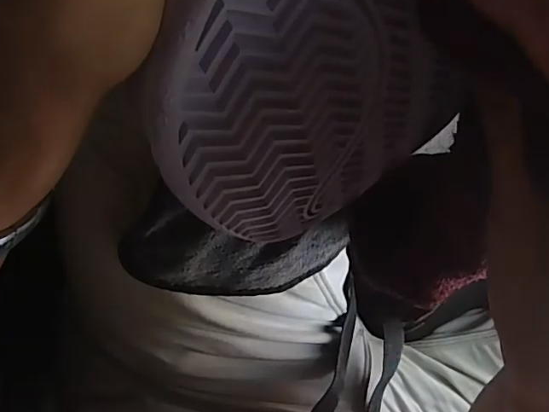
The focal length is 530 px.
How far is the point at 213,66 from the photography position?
0.106m

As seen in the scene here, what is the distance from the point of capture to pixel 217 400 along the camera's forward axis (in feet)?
1.059

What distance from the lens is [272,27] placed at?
0.345ft

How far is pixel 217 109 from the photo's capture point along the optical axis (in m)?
0.115

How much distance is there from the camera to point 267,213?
0.520 ft

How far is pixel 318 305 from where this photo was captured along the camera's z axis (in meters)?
0.326
